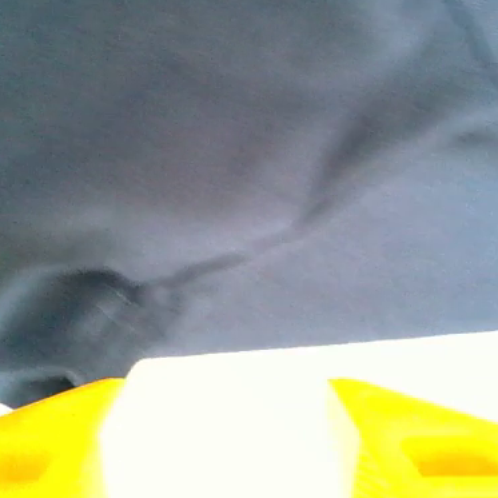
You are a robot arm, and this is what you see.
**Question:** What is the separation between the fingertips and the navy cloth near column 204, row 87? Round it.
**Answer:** approximately 0.07 m

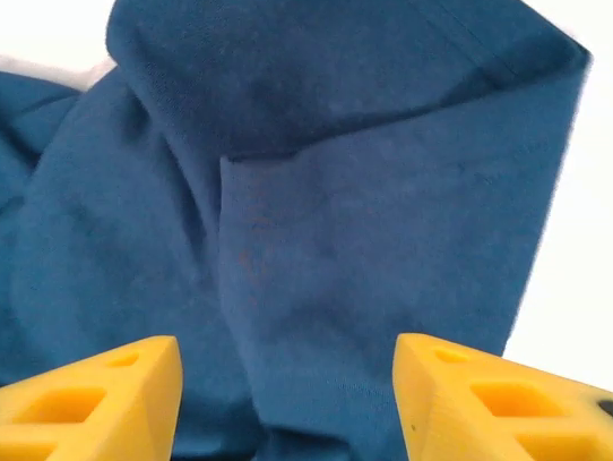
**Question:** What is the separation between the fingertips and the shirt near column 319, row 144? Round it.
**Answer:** approximately 0.09 m

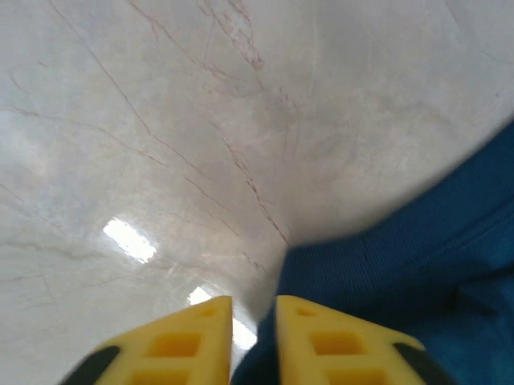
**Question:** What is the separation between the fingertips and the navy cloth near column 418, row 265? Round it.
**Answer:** approximately 0.05 m

